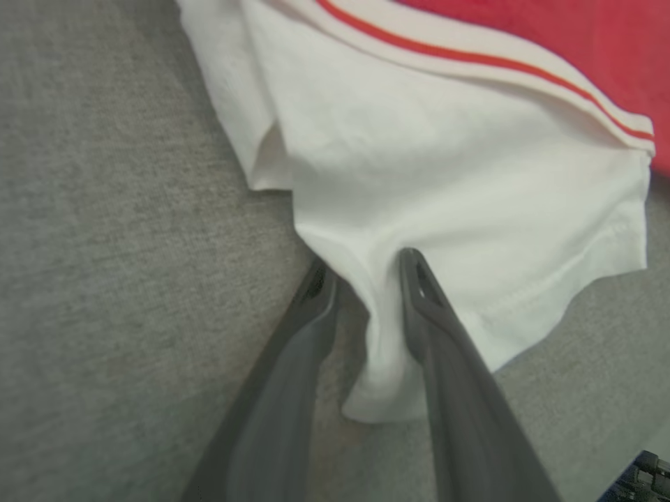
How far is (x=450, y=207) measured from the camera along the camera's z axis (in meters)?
0.10

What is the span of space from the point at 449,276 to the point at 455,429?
52 mm

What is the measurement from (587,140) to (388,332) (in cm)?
10.8

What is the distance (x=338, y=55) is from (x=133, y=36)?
0.172 ft

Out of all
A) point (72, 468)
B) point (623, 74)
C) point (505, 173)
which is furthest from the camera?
point (623, 74)

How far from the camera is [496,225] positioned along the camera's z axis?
10.7 cm

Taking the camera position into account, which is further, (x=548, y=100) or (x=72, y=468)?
(x=548, y=100)

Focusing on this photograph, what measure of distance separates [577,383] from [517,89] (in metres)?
0.10

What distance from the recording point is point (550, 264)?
113mm

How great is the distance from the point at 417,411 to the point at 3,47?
5.29 inches

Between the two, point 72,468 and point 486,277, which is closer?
point 72,468

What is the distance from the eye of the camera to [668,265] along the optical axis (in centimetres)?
14.1

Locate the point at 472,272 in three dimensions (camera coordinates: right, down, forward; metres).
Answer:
(0.044, 0.007, 0.106)

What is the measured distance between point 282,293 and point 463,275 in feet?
0.19

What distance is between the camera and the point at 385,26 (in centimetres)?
9.0

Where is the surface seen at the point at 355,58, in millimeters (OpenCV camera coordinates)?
(5, -50, 86)

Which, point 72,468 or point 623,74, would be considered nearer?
point 72,468

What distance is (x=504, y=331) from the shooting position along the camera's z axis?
0.355 ft

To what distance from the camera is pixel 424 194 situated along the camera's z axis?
3.94 inches

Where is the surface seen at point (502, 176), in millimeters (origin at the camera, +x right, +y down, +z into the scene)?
(57, -25, 110)

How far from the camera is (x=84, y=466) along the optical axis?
6.9 centimetres

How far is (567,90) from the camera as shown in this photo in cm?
10.7

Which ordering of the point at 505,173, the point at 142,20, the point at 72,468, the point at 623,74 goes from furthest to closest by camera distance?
1. the point at 623,74
2. the point at 505,173
3. the point at 142,20
4. the point at 72,468
